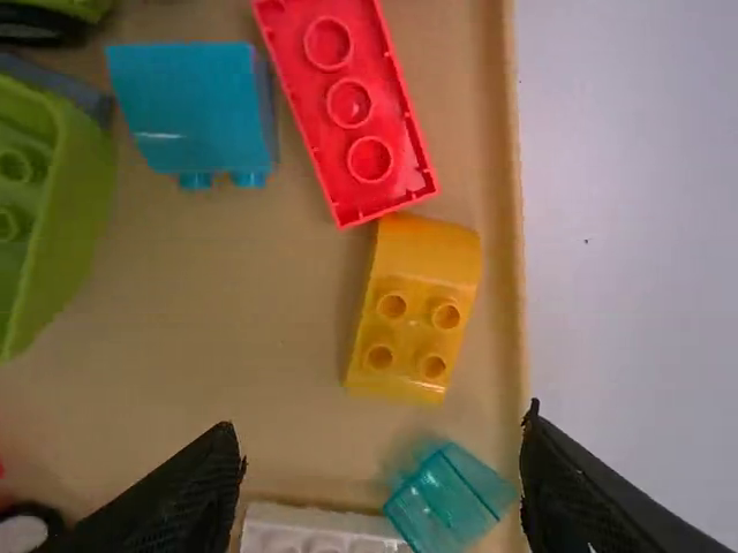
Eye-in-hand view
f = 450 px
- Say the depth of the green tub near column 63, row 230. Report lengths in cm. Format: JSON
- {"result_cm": 10.8}
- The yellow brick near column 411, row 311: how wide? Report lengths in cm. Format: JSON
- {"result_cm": 3.1}
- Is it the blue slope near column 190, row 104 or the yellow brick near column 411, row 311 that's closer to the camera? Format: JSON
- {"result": "blue slope"}
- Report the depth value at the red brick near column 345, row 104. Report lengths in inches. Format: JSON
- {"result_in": 4.8}
